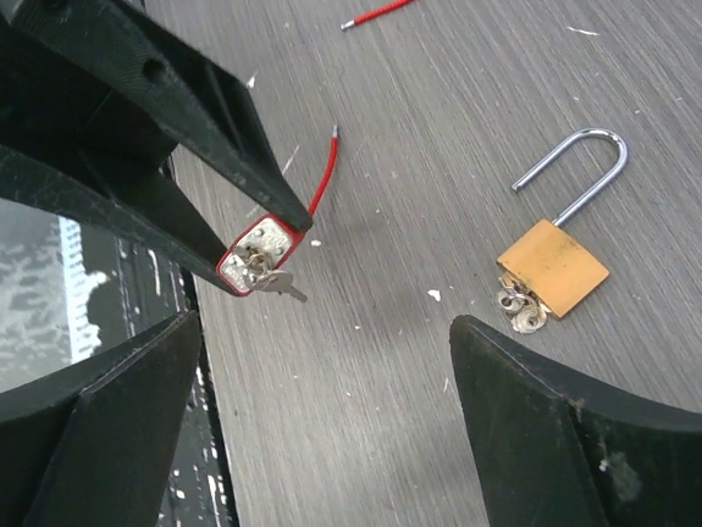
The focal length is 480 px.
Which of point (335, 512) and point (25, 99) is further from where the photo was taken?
point (335, 512)

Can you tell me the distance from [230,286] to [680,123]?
33.5 centimetres

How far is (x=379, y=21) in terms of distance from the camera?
444 mm

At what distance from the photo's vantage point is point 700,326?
0.30 m

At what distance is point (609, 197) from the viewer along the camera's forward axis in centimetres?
34.2

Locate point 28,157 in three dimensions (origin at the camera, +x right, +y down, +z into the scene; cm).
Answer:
(-10.7, -3.5, 15.3)

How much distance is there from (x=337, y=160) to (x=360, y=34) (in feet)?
0.43

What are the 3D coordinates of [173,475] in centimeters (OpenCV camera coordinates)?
(-14.0, 16.7, 37.0)

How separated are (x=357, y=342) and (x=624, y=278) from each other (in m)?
0.19

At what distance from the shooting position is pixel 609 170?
1.136 feet

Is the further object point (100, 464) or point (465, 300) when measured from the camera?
point (465, 300)

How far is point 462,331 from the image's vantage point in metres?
0.14

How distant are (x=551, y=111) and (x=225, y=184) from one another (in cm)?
28.1

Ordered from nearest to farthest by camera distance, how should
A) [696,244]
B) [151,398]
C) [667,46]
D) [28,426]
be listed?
1. [28,426]
2. [151,398]
3. [696,244]
4. [667,46]

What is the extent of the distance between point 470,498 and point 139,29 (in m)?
0.31

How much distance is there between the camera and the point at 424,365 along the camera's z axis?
343 millimetres

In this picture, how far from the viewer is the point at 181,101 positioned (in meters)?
0.16

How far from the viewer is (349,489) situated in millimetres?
332

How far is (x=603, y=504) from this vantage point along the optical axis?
7.0 cm

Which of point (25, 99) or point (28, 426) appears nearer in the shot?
point (28, 426)

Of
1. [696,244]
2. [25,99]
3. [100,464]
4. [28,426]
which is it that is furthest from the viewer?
[696,244]

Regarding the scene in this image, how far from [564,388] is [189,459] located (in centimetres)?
35.2

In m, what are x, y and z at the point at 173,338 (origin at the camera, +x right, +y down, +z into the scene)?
(-0.048, 0.020, 0.127)
